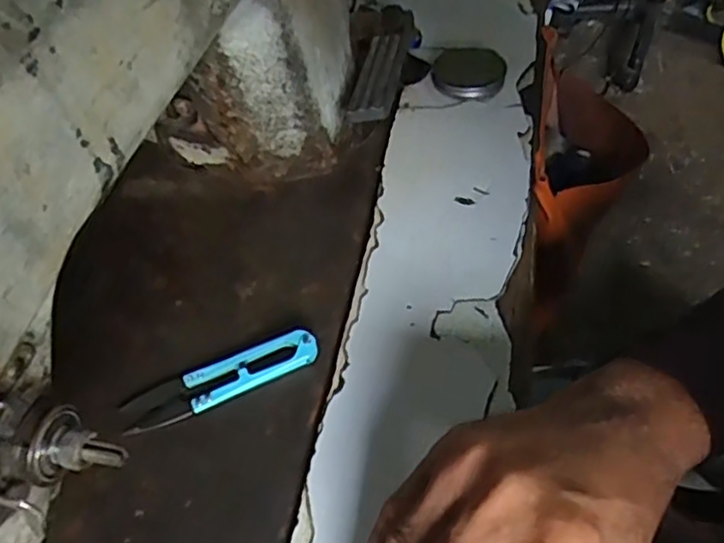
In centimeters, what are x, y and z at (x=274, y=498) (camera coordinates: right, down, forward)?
(-4.1, 10.6, 31.9)

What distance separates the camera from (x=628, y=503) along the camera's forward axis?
0.241m

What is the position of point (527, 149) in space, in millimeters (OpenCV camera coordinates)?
(114, -84, 456)

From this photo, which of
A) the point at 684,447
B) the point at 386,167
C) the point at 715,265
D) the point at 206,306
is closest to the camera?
the point at 684,447

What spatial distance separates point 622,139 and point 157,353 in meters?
0.414

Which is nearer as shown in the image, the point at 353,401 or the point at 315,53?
the point at 353,401

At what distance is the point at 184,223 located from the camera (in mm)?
436

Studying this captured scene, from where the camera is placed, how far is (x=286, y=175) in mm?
461

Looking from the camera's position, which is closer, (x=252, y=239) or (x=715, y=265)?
(x=252, y=239)

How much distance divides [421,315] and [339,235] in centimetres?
8.5

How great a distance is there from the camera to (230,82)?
388 mm

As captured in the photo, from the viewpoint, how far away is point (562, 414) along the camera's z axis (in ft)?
0.919

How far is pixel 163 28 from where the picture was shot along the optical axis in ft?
0.814

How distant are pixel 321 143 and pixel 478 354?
177mm

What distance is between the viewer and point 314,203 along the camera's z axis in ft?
1.457

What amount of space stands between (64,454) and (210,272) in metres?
0.216

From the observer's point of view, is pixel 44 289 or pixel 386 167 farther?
pixel 386 167

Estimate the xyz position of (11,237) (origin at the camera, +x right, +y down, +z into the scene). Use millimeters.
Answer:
(-93, -9, 187)

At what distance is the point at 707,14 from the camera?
1803mm

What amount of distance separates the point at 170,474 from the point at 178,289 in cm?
11.4

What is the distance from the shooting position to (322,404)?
34.5cm

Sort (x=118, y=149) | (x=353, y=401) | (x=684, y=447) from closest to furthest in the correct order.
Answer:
1. (x=118, y=149)
2. (x=684, y=447)
3. (x=353, y=401)

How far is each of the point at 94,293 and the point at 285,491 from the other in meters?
0.166
